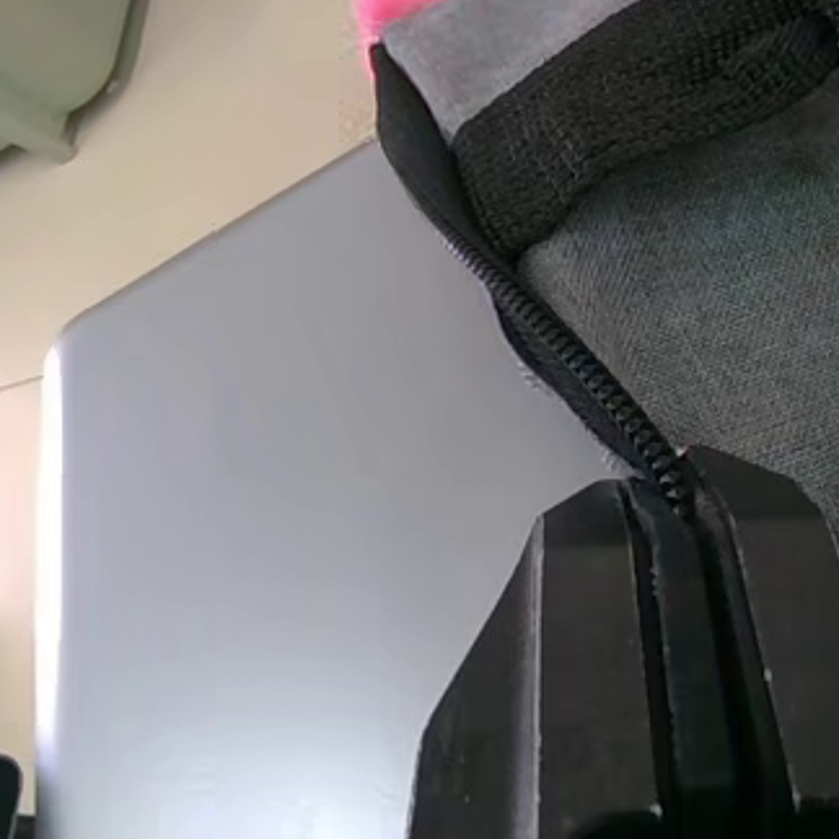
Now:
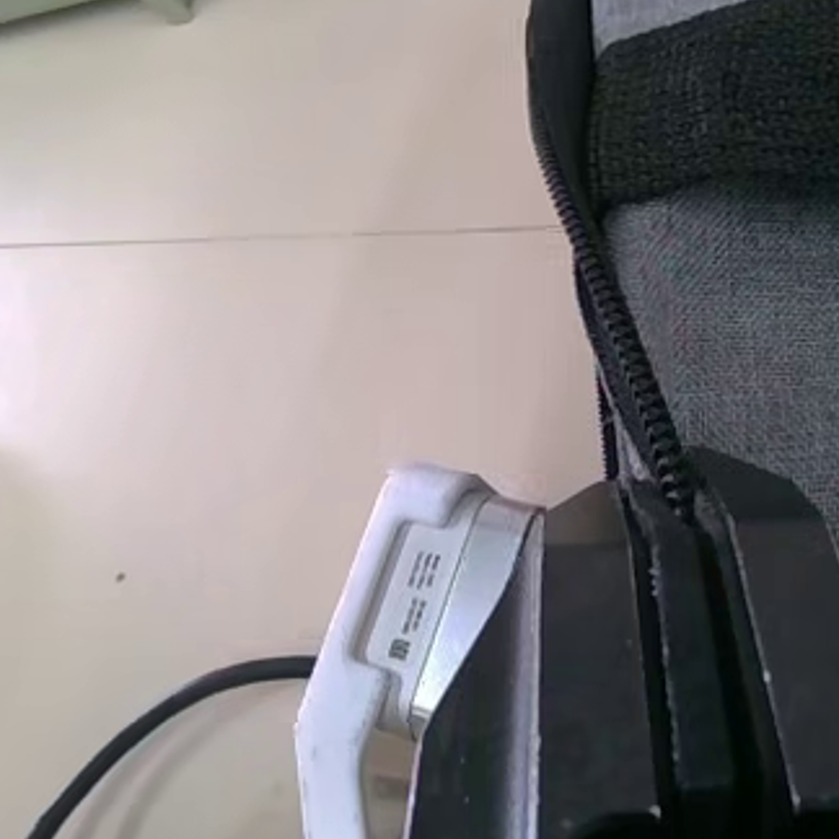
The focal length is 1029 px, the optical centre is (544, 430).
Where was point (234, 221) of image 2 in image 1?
hidden
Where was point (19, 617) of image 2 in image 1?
out of view
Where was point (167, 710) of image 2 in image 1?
hidden
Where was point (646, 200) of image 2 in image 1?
moved
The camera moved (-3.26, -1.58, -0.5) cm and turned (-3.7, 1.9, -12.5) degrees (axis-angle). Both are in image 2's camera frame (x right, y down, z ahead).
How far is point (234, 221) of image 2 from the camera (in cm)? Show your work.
Same point in image 1: hidden, so can't triangulate
Depth ≈ 34.9 cm
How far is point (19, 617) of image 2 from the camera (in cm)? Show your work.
Same point in image 1: out of view, so can't triangulate
Depth ≈ 30.4 cm
